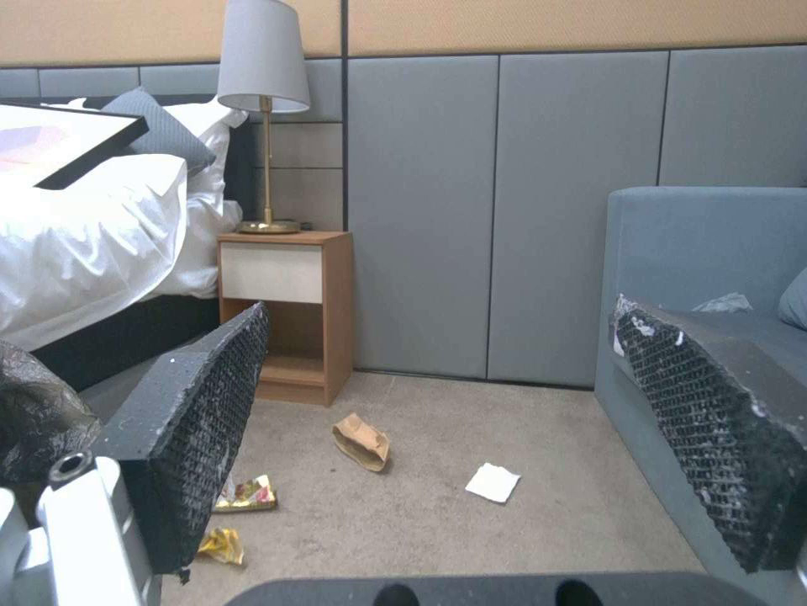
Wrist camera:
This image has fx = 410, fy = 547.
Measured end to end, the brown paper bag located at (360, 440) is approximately 0.17 m.
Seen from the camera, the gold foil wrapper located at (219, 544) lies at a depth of 0.80 m.
